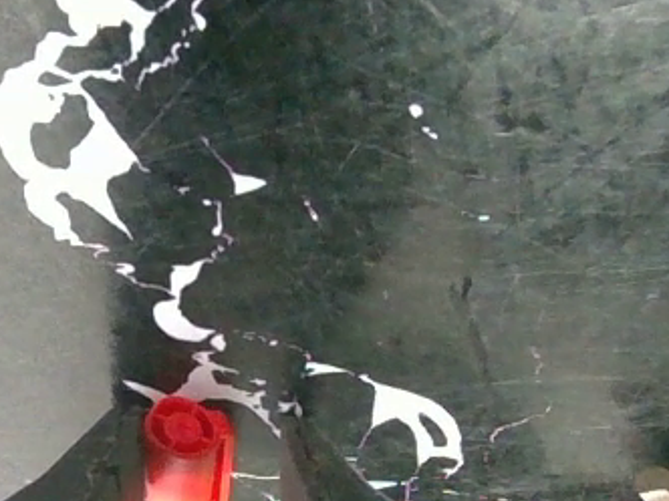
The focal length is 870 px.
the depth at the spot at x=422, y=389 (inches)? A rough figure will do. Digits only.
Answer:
5
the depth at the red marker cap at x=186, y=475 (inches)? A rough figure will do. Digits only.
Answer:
5
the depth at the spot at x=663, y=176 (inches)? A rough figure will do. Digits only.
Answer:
4
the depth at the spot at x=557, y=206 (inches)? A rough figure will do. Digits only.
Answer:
4
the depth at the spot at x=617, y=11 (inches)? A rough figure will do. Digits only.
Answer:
4
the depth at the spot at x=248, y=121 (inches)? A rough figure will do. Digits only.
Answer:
4
